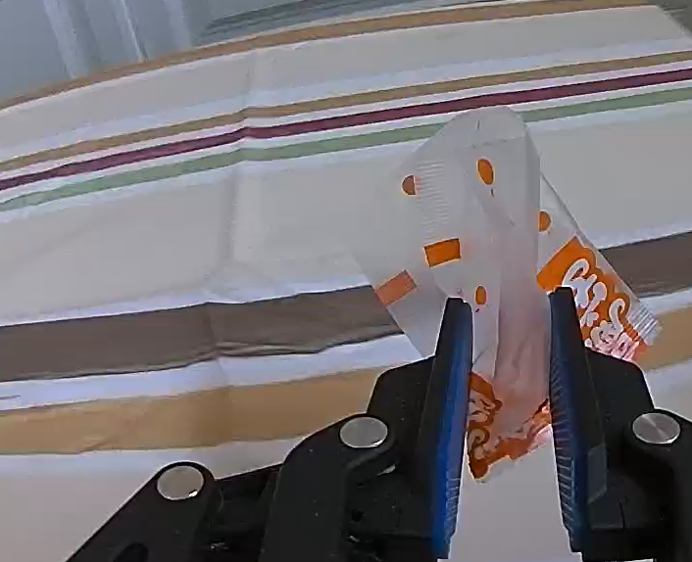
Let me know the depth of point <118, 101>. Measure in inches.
Roughly 15.0 inches.
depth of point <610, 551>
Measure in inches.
Roughly 2.5 inches.
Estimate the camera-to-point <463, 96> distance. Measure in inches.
Roughly 12.5 inches.
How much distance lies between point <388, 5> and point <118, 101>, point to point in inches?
Roughly 17.1 inches.
